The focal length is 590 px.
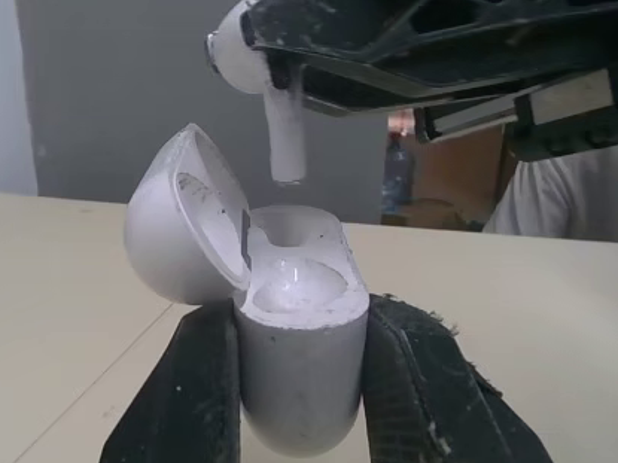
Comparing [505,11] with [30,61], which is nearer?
[505,11]

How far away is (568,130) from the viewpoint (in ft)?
0.369

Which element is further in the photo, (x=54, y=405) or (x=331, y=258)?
(x=54, y=405)

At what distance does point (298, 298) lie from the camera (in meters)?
0.086

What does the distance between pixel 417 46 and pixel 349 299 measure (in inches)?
1.40

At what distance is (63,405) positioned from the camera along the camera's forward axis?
1.026 feet

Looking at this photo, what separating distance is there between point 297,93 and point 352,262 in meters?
0.028

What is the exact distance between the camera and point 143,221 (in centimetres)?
8.5

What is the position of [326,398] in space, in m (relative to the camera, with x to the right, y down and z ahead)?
(0.003, 0.024, 0.084)

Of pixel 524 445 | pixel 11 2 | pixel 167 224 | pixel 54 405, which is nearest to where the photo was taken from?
pixel 524 445

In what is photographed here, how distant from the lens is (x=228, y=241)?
9.2 centimetres

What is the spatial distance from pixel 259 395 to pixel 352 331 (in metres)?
0.017

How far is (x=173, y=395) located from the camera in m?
0.067

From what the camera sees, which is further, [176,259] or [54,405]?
[54,405]

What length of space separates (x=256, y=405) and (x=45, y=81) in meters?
0.812

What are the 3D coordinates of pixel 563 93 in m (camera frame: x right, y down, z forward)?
(0.043, -0.024, 0.106)

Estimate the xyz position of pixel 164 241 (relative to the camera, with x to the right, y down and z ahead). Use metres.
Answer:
(-0.021, 0.002, 0.085)

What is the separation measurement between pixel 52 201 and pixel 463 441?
0.727 meters

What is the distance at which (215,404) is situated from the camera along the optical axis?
6.6cm

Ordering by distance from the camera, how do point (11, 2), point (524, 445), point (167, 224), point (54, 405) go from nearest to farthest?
point (524, 445) → point (167, 224) → point (54, 405) → point (11, 2)

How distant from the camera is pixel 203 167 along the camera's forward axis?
0.317 feet

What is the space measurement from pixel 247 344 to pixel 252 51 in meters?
0.043

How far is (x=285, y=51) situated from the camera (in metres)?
0.082
